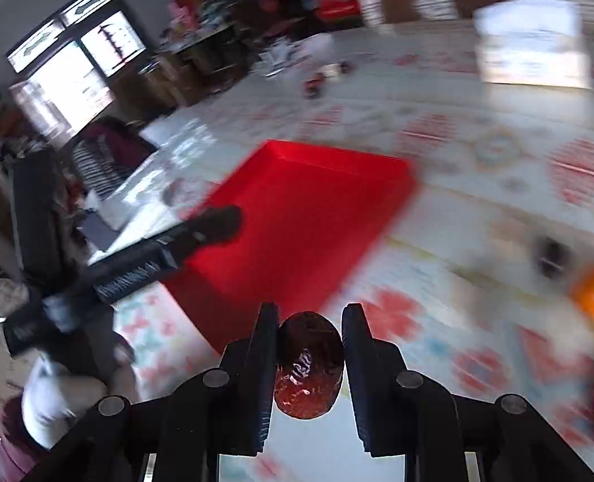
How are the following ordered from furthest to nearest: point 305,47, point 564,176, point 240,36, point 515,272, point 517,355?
point 240,36
point 305,47
point 564,176
point 515,272
point 517,355

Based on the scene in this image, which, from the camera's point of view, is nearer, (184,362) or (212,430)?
(212,430)

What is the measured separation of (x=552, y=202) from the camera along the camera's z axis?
22.9 cm

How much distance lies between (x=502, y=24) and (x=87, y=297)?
499 millimetres

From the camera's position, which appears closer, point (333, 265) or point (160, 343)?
point (333, 265)

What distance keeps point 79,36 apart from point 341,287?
5518 mm

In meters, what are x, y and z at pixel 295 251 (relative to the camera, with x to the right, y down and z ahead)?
(-0.002, 0.010, 0.334)

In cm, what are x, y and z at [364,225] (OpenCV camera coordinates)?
(5.4, -1.2, 27.0)

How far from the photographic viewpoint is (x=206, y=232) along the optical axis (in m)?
0.226

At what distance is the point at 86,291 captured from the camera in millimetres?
165

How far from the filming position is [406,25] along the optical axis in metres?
0.657

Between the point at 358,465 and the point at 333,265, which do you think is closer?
the point at 358,465

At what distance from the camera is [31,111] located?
131.47 inches

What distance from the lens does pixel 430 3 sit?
28.83 inches

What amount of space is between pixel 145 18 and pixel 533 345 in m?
5.811

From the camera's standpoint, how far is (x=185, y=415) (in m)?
0.065

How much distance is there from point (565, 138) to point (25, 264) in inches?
17.71

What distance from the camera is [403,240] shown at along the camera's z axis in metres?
0.285

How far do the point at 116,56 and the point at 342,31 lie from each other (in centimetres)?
482.4

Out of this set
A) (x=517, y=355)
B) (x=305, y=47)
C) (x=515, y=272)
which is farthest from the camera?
(x=305, y=47)

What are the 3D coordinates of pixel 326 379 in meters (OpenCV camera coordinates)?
(0.009, 0.045, 0.106)

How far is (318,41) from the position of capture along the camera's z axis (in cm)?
84.9

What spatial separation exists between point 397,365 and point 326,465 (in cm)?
15.6
